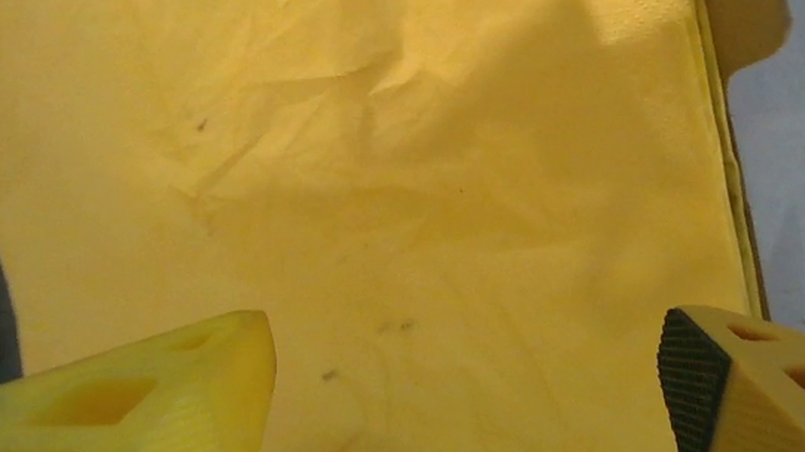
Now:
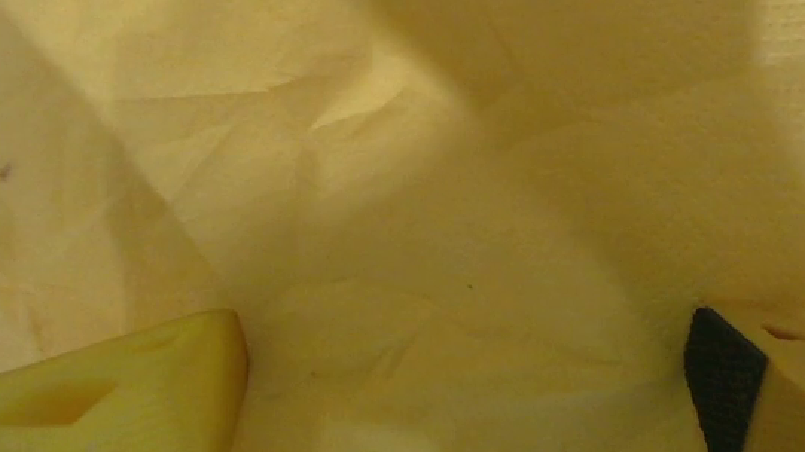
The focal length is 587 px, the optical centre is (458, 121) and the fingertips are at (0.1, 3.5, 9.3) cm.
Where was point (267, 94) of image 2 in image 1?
[345, 76]
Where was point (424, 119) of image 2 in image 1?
[431, 86]
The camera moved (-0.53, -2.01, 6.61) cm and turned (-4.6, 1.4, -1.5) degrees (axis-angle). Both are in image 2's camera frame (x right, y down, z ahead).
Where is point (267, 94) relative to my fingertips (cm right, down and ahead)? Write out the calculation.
Same point in image 1: (345, 76)
Lens distortion: small
Without the rotation = (345, 76) rotated by (4.6, -1.4, 1.5) degrees = (331, 25)
Parallax in y = 25 - 94 = -69 px
Pixels from centre = 25 - 121 = -96 px
Depth = (focal length · move down - pixels from centre · move ahead) / parallax = (587 · (-2.01) - (-96) · 6.61) / (-69) = (-1179.87 - (-634.56)) / (-69) = -545.31 / (-69) = 7.9 cm
Right of the camera = (x - centre x) · depth / focal length = (267 - 458) · 7.9 / 587 = -2.6 cm
Down from the camera = (y - centre y) · depth / focal length = (94 - 121) · 7.9 / 587 = -0.4 cm
From the fingertips = (right, down, depth) - fingertips = (-2.6, -0.4, 7.9) - (0.1, 3.5, 9.3) = (-2.7, -3.9, -1.4) cm
Would the fingertips close on that exact spot? no
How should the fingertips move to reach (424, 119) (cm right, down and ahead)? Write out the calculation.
Same point in image 1: (431, 86)
Lens distortion: small
Without the rotation = (431, 86) rotated by (4.6, -1.4, 1.5) degrees = (418, 37)
Parallax in y = 37 - 119 = -82 px
Pixels from centre = 37 - 121 = -84 px
Depth = (focal length · move down - pixels from centre · move ahead) / parallax = (587 · (-2.01) - (-84) · 6.61) / (-82) = (-1179.87 - (-555.24)) / (-82) = -624.63 / (-82) = 7.6 cm
Right of the camera = (x - centre x) · depth / focal length = (424 - 458) · 7.6 / 587 = -0.4 cm
Down from the camera = (y - centre y) · depth / focal length = (119 - 121) · 7.6 / 587 = 0.0 cm
From the fingertips = (right, down, depth) - fingertips = (-0.4, 0.0, 7.6) - (0.1, 3.5, 9.3) = (-0.5, -3.5, -1.7) cm
Would the fingertips close on that exact spot? no
